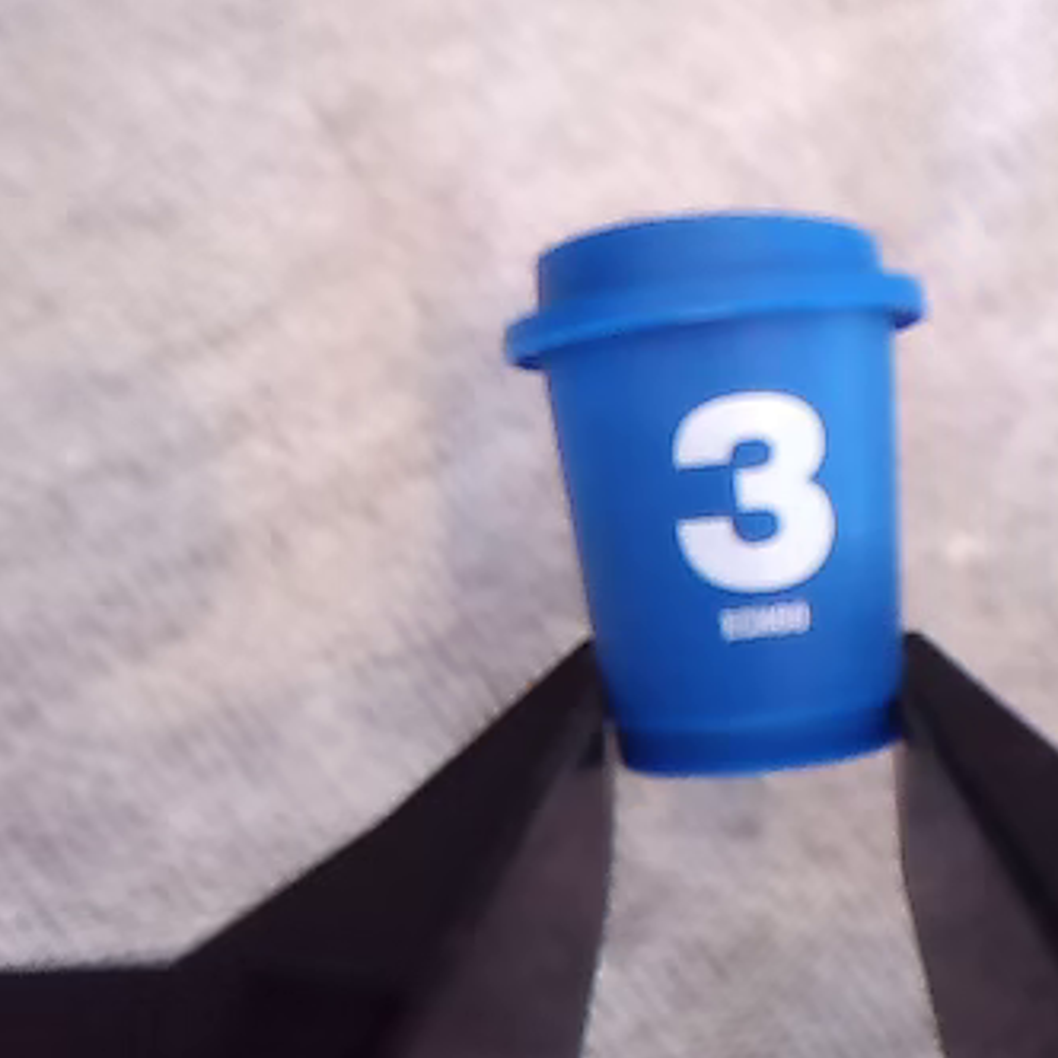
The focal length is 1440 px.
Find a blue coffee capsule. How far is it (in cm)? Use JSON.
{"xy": [731, 492], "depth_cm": 11.0}
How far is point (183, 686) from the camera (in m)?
0.156
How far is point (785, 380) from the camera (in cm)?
11.0
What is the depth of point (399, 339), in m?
0.163
